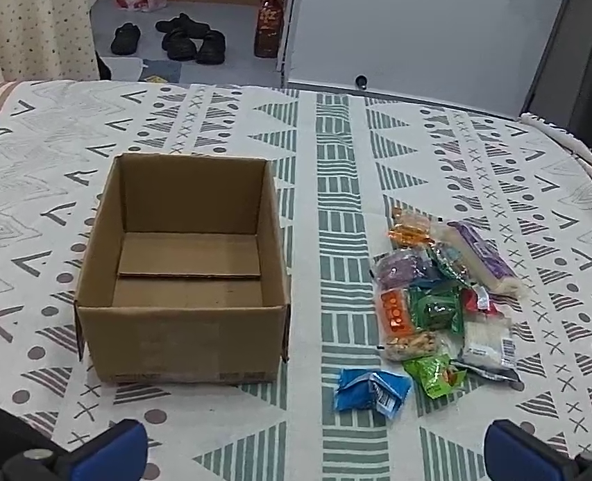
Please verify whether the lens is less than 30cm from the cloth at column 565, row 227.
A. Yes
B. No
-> B. No
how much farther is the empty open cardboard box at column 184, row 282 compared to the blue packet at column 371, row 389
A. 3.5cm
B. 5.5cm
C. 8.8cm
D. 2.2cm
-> C. 8.8cm
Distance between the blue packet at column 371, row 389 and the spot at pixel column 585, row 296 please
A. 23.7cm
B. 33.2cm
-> B. 33.2cm
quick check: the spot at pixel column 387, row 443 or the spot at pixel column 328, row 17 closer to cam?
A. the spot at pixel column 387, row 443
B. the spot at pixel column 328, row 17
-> A. the spot at pixel column 387, row 443
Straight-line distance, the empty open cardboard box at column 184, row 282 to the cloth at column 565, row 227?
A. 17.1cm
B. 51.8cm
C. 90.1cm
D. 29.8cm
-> B. 51.8cm
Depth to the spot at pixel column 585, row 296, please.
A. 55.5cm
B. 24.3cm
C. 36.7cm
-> A. 55.5cm
